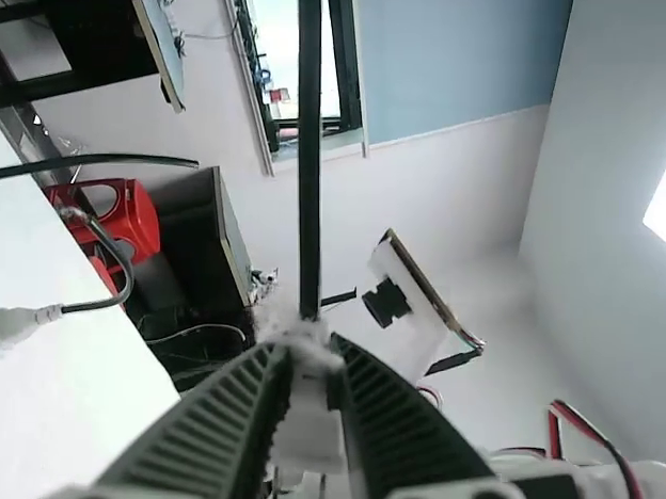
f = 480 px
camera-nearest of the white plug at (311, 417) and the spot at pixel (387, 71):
The white plug at (311, 417).
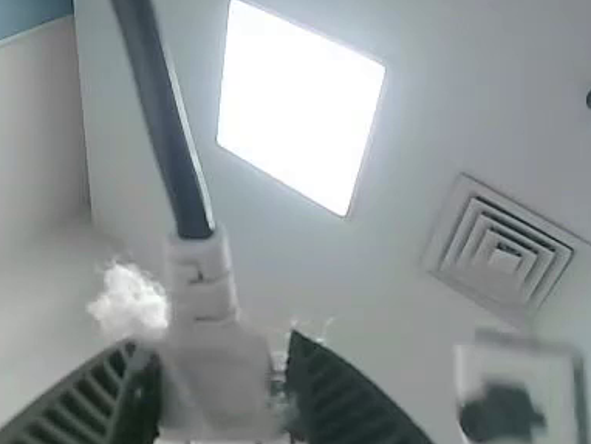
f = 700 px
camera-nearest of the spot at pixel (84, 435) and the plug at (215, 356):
The spot at pixel (84, 435).
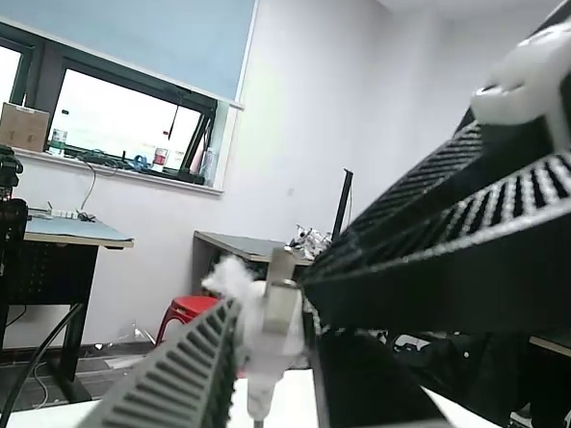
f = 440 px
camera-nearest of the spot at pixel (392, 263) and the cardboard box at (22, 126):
The spot at pixel (392, 263).
